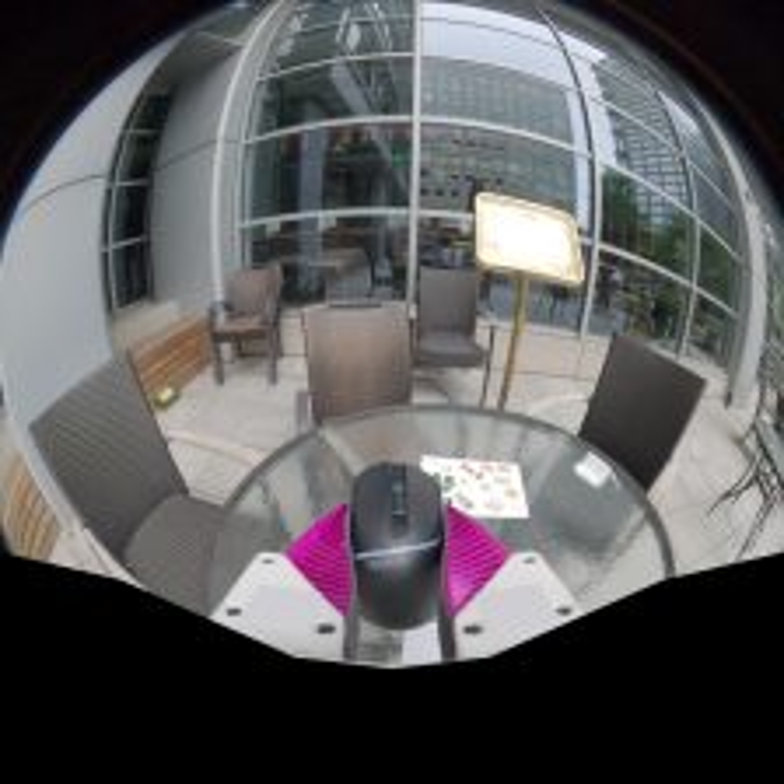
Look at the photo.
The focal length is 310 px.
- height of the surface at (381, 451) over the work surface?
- Its height is 0.0 cm.
